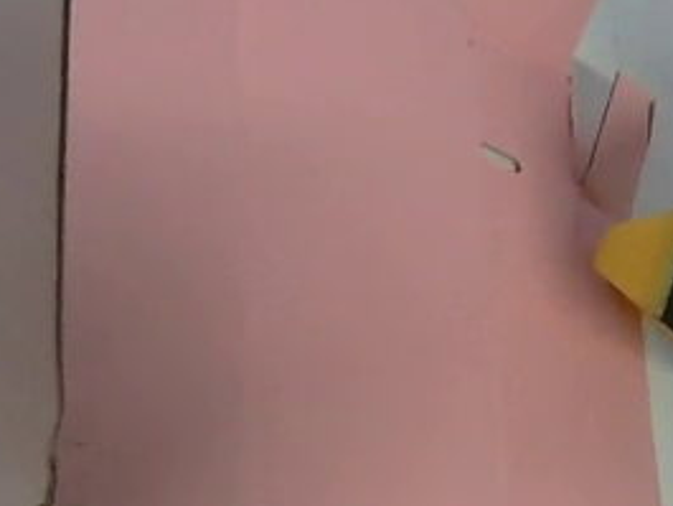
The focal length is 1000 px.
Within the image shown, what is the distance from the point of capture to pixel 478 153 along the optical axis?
312 millimetres

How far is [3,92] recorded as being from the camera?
0.20 m

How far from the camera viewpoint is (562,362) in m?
0.32

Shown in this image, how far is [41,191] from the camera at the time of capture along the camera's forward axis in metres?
0.20

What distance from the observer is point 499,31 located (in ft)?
1.11

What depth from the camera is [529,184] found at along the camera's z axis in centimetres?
32.7

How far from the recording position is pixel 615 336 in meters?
0.34

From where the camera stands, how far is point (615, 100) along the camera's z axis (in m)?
0.38
